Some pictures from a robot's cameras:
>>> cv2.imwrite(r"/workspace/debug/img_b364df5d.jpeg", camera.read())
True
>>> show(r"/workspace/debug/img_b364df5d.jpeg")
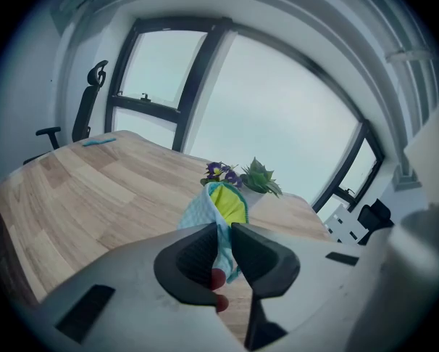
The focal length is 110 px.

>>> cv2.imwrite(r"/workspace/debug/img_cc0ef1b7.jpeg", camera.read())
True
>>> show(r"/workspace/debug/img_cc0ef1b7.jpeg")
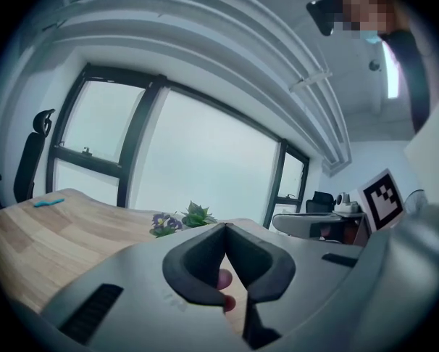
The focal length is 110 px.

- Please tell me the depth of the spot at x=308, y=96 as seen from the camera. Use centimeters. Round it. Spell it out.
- seventy-four centimetres
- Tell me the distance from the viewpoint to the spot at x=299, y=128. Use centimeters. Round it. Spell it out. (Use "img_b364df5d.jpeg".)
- seventy-seven centimetres
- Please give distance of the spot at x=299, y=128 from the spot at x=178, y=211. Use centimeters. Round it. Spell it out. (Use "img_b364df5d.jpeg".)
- one hundred eight centimetres
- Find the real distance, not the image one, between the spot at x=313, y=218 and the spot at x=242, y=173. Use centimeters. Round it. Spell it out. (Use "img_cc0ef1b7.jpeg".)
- one hundred fifteen centimetres
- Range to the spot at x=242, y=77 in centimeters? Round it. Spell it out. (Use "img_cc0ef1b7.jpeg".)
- seventy-six centimetres
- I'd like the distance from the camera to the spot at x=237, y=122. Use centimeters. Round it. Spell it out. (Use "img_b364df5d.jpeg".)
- eighty-two centimetres
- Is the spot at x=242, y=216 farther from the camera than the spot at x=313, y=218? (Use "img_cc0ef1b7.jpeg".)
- yep
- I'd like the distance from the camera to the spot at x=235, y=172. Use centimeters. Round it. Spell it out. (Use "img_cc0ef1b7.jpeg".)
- one hundred twenty-one centimetres
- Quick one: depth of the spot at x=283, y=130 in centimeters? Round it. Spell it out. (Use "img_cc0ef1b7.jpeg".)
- one hundred twenty-one centimetres
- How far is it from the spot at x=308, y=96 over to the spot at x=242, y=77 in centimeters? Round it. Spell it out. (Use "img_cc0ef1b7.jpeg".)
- sixty-eight centimetres
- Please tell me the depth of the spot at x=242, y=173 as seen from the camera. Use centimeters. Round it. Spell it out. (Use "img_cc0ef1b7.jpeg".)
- one hundred twenty-five centimetres
